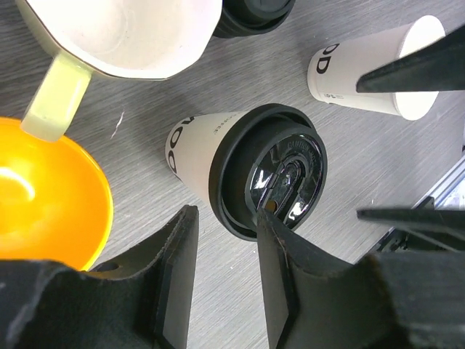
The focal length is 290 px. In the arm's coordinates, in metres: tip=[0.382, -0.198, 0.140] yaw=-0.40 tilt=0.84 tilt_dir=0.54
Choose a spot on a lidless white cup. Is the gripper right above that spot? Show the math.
Lidless white cup: at (338, 65)
Spot straight below the gripper: (215, 205)
Error right in the image ≈ 0.184 m
Error up in the image ≈ 0.095 m
Image right, in the arm's axes = (cos(yaw), sin(yaw)) = (cos(-0.40), sin(-0.40)) = (0.921, -0.389)
Image up, in the arm's axes = (-sin(yaw), cos(yaw)) = (0.389, 0.921)
Move = error right · image right + error up · image up = 0.184 · (0.921, -0.389) + 0.095 · (0.389, 0.921) = (0.206, 0.016) m
New position = tip + move = (0.382, -0.198) + (0.206, 0.016) = (0.588, -0.182) m
Distance to move = √(0.206² + 0.016²) = 0.207 m
Lined up (within 0.02 m)? 0.207 ≥ 0.02, so no
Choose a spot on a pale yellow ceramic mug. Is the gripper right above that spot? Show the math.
Pale yellow ceramic mug: at (126, 39)
Spot straight below the gripper: (215, 205)
Error right in the image ≈ -0.017 m
Error up in the image ≈ 0.100 m
Image right, in the arm's axes = (cos(yaw), sin(yaw)) = (cos(-0.40), sin(-0.40)) = (0.921, -0.389)
Image up, in the arm's axes = (-sin(yaw), cos(yaw)) = (0.389, 0.921)
Move = error right · image right + error up · image up = -0.017 · (0.921, -0.389) + 0.100 · (0.389, 0.921) = (0.023, 0.099) m
New position = tip + move = (0.382, -0.198) + (0.023, 0.099) = (0.405, -0.099) m
Distance to move = √(0.023² + 0.099²) = 0.102 m
Lined up (within 0.02 m)? 0.102 ≥ 0.02, so no
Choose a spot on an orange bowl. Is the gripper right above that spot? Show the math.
Orange bowl: at (57, 203)
Spot straight below the gripper: (215, 205)
Error right in the image ≈ -0.074 m
Error up in the image ≈ -0.010 m
Image right, in the arm's axes = (cos(yaw), sin(yaw)) = (cos(-0.40), sin(-0.40)) = (0.921, -0.389)
Image up, in the arm's axes = (-sin(yaw), cos(yaw)) = (0.389, 0.921)
Move = error right · image right + error up · image up = -0.074 · (0.921, -0.389) + (-0.010) · (0.389, 0.921) = (-0.072, 0.020) m
New position = tip + move = (0.382, -0.198) + (-0.072, 0.020) = (0.310, -0.178) m
Distance to move = √((-0.072)² + 0.020²) = 0.075 m
Lined up (within 0.02 m)? 0.075 ≥ 0.02, so no
